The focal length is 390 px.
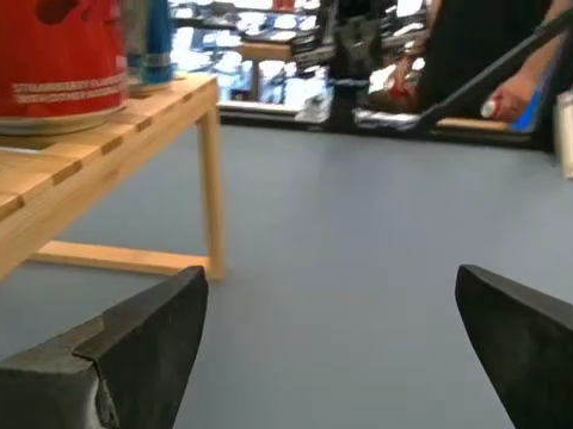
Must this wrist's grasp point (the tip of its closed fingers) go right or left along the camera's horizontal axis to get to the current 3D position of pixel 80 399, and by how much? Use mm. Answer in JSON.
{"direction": "left", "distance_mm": 43}

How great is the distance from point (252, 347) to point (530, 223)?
1.266ft

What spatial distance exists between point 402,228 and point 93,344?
0.392 metres

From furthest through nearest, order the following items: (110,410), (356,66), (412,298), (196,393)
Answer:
1. (356,66)
2. (412,298)
3. (196,393)
4. (110,410)

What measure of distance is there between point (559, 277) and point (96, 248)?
429 millimetres

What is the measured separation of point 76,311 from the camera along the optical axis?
0.896ft

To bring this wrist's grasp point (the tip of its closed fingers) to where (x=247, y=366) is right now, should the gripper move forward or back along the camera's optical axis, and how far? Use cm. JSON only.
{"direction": "forward", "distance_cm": 13.7}

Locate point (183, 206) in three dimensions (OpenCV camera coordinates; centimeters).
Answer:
(-11.2, -0.8, 42.4)

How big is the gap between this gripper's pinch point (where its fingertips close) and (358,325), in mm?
193

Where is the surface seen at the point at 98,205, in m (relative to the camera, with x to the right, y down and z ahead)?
(-0.198, -0.009, 0.411)

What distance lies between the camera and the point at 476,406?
0.232m

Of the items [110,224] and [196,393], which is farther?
[110,224]

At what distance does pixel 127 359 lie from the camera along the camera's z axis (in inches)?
2.66

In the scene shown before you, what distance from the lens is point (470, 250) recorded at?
39.3 centimetres

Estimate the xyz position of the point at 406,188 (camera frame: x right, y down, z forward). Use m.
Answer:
(0.162, -0.035, 0.518)

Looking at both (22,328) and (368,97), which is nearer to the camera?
(22,328)

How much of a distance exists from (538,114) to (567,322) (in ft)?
2.435

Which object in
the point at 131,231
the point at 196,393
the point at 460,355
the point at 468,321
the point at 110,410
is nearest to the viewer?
the point at 110,410

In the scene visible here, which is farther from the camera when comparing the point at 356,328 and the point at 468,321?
the point at 356,328

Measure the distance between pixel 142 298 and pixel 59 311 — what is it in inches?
9.14

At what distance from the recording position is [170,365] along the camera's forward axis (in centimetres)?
8.4

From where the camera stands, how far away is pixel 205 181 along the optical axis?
0.967ft

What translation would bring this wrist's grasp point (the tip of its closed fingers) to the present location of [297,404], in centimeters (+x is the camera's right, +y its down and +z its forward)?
(-0.6, 9.2, 11.6)

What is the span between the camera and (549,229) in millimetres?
449

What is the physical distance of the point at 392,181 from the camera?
0.535 m

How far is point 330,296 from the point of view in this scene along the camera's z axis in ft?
1.030
